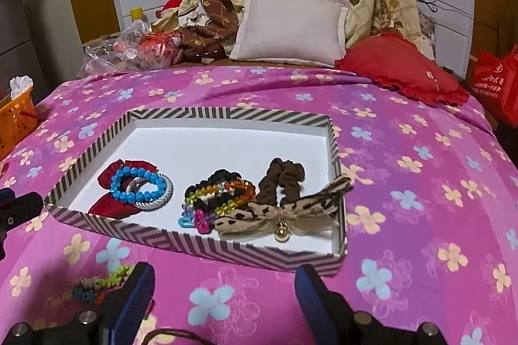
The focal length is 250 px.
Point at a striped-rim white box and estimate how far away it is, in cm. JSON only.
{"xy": [275, 258], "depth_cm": 18.5}
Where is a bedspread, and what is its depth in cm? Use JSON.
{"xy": [419, 216], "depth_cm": 21.5}
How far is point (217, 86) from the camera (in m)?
0.497
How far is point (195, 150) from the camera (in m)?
0.334
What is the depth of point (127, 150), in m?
0.359
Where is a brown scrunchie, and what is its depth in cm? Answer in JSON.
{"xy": [282, 173], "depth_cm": 24.1}
